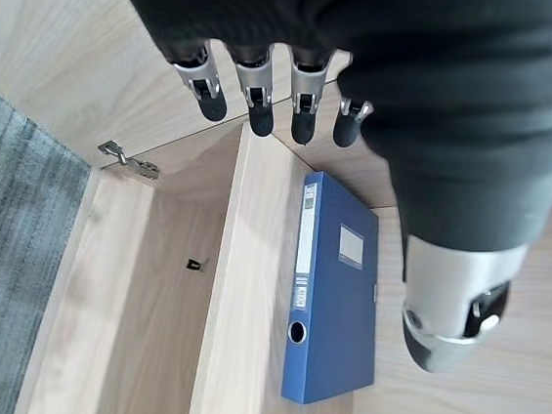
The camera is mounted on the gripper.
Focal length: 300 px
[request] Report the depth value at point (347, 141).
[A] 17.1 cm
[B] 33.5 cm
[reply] A
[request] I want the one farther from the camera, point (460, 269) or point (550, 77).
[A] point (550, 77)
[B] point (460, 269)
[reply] B
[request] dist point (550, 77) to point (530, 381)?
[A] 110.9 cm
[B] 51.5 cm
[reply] B
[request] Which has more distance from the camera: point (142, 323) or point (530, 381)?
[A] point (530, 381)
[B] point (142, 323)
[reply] B
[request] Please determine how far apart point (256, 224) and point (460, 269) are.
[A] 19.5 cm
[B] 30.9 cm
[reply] B
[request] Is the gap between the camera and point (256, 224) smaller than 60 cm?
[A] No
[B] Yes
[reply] B
